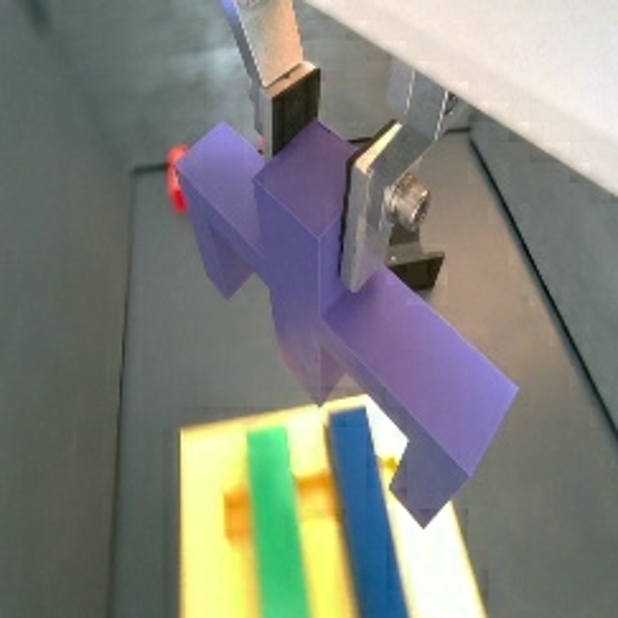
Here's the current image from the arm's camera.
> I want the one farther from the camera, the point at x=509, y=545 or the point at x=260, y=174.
point at x=509, y=545
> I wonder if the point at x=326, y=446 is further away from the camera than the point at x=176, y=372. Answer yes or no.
no
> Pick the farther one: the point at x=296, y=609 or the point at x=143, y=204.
point at x=143, y=204
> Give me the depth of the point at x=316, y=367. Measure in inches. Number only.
7.9
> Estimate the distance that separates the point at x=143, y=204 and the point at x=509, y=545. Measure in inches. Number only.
21.7
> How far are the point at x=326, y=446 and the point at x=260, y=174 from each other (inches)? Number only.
10.3
